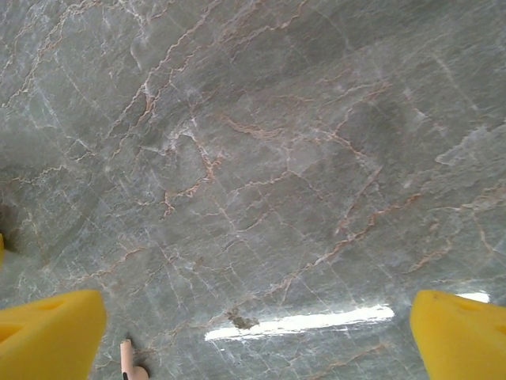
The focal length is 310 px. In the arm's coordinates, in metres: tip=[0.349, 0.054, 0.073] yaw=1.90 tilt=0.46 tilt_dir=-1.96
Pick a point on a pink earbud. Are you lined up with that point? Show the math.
Pink earbud: at (125, 358)
Going straight down, the gripper lands at: (299, 244)
Gap right in the image ~ -0.104 m
Gap up in the image ~ -0.083 m
Image right, in the arm's axes = (cos(yaw), sin(yaw)) = (cos(1.90), sin(1.90)) = (-0.323, 0.946)
Image up, in the arm's axes = (-sin(yaw), cos(yaw)) = (-0.946, -0.323)
Move = gap right * image right + gap up * image up = -0.104 * (-0.323, 0.946) + (-0.083) * (-0.946, -0.323) = (0.112, -0.072) m
Target = tip + move = (0.349, 0.054) + (0.112, -0.072) = (0.461, -0.018) m
Length of the move = sqrt(0.112**2 + (-0.072)**2) = 0.133 m
Lined up (within 0.02 m)? 0.133 >= 0.02, so no
